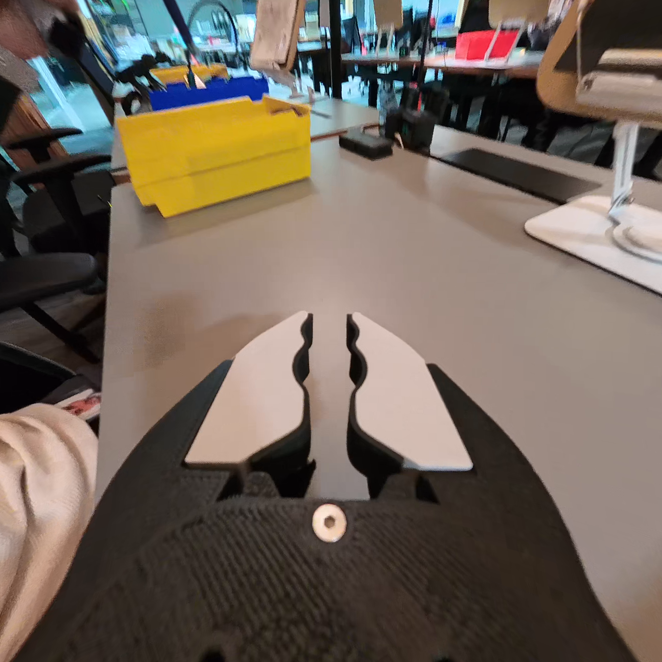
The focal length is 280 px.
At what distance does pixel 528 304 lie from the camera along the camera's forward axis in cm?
26.4

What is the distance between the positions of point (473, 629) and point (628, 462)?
208 mm

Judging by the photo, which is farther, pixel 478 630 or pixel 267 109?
pixel 267 109

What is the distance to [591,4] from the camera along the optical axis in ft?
0.789

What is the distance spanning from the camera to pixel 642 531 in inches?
5.74

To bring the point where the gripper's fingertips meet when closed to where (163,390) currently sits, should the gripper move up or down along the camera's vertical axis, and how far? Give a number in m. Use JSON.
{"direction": "down", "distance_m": 0.055}

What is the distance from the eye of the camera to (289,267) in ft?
1.083

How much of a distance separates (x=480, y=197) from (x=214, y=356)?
1.441 ft

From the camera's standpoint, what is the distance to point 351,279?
12.10 inches

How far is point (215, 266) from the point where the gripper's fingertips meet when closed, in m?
0.252

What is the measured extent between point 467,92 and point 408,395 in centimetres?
232.6

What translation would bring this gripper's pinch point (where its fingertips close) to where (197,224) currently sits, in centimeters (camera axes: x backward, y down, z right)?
(-27.5, -15.4, -20.2)

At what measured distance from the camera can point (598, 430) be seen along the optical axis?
182mm

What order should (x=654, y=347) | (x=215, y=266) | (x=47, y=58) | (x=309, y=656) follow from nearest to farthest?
(x=309, y=656) < (x=654, y=347) < (x=215, y=266) < (x=47, y=58)

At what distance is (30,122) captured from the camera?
1.194 metres

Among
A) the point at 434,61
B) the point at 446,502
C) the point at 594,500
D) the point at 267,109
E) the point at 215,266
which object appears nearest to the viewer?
the point at 446,502

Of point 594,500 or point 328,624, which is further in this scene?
point 594,500

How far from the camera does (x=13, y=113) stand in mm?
1153

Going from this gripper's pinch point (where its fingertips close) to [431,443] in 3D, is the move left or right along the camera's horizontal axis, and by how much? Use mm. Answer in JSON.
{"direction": "right", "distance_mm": 25}

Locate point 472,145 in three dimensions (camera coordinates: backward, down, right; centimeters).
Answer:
(-58.8, -39.2, 30.0)

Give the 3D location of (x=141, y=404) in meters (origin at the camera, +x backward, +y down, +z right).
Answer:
(-0.217, 0.057, -0.148)

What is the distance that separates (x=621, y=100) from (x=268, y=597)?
1.270 ft

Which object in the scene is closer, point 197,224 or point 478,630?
point 478,630

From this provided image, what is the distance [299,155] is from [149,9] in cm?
669.7

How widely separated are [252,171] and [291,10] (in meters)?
0.839

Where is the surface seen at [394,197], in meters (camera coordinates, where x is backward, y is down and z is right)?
(-0.444, -0.214, 0.101)

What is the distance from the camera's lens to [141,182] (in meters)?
0.391
